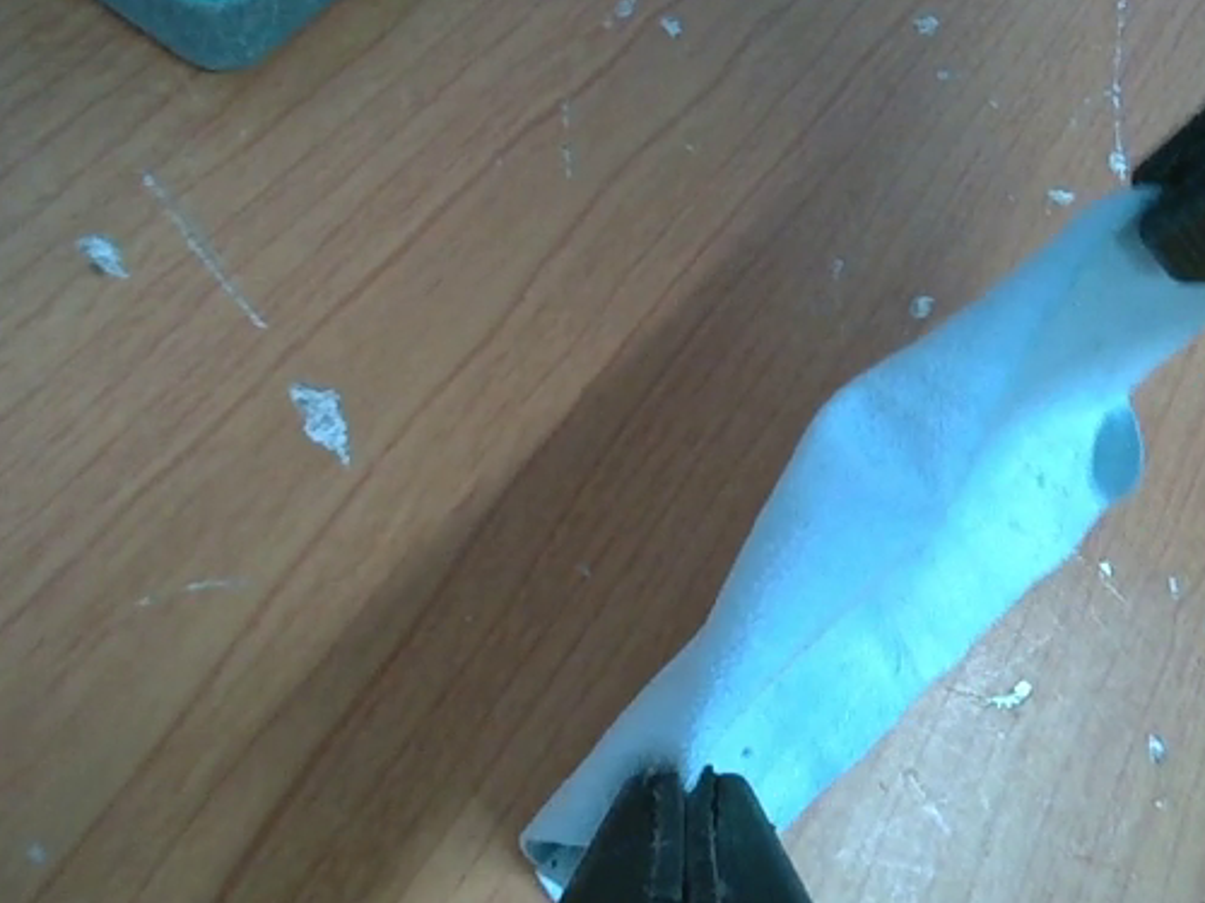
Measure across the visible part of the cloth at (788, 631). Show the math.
Actual span ~ 12.3 cm
Opposite edges: (538, 871), (1163, 274)
Span in pixels = sqrt((1163 - 538)**2 + (871 - 274)**2) = 864 px
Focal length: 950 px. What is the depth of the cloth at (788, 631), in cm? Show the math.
Depth = focal length * actual span / span in pixels = 950 * 12.3 / 864 = 13.5 cm
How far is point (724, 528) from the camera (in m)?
0.153
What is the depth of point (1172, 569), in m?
0.181
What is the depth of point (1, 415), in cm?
12.4
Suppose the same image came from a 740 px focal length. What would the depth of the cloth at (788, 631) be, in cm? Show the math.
Depth = focal length * actual span / span in pixels = 740 * 12.3 / 864 = 10.5 cm
